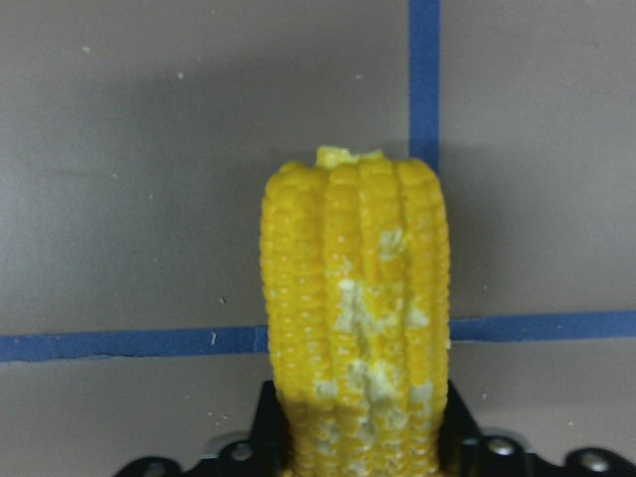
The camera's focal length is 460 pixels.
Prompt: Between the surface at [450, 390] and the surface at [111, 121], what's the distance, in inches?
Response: 5.4 inches

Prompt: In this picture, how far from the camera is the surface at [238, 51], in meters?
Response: 0.147 meters

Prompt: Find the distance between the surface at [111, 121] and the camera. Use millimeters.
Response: 150 millimeters

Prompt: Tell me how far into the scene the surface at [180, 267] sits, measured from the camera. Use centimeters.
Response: 15.8 centimeters

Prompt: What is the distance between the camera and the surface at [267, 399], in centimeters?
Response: 14.1 centimeters

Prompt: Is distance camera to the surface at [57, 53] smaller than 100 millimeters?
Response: no

